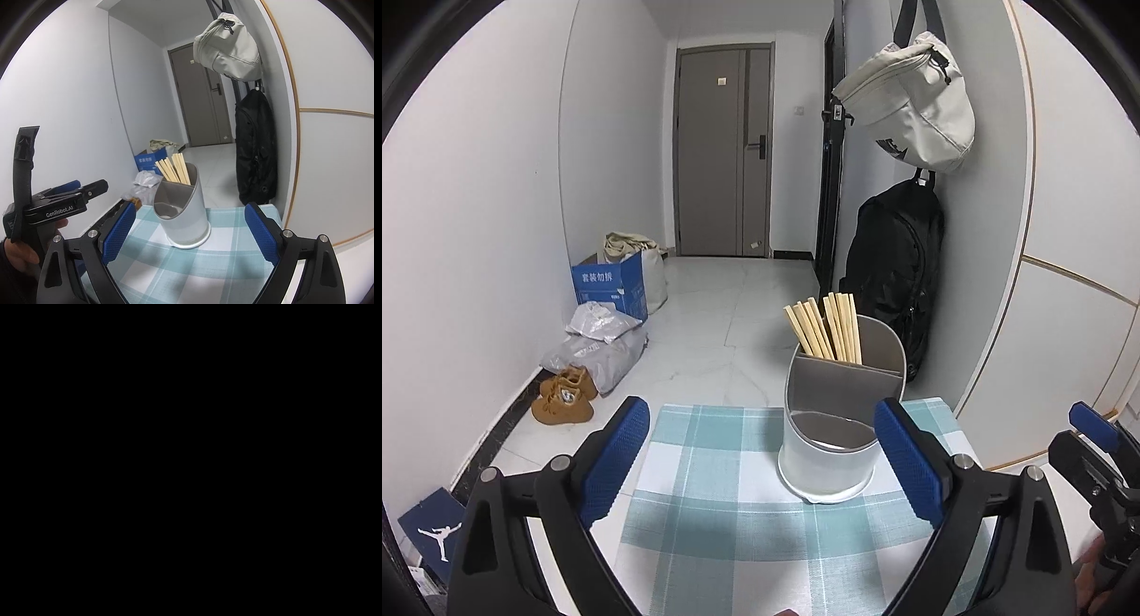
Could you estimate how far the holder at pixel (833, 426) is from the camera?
0.248 meters
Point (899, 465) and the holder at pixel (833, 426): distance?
0.175 meters
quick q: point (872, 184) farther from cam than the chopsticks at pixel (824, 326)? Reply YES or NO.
YES
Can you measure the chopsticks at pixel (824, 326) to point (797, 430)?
0.109 meters
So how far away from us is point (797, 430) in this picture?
0.243 meters
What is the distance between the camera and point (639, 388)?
1.029 meters
